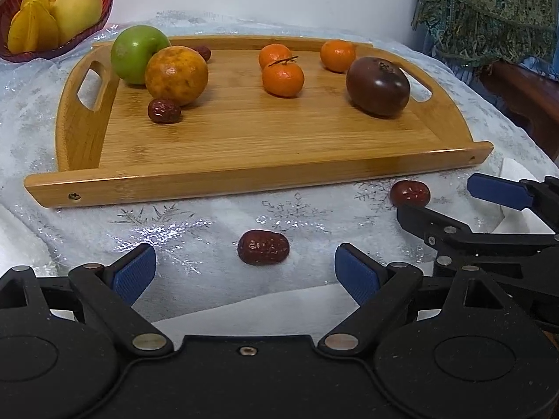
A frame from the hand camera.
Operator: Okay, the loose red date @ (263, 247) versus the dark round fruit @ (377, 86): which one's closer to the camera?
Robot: The loose red date
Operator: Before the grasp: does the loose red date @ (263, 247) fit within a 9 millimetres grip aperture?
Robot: Nope
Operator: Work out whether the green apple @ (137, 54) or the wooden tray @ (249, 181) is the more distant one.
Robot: The green apple
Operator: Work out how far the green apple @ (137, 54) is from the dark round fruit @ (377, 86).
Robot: 21.7 centimetres
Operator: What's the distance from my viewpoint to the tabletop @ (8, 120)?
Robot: 26.3 centimetres
